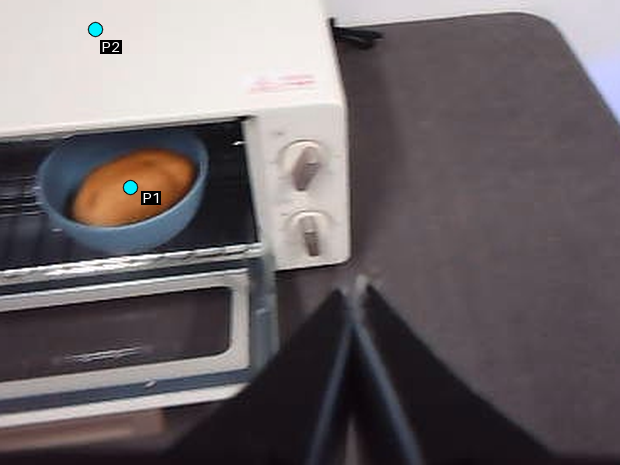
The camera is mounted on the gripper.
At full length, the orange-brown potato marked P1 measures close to 100 mm.
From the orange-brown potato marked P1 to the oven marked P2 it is 128 mm.
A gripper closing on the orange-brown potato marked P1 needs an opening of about 51 mm.
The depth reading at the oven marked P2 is 591 mm.
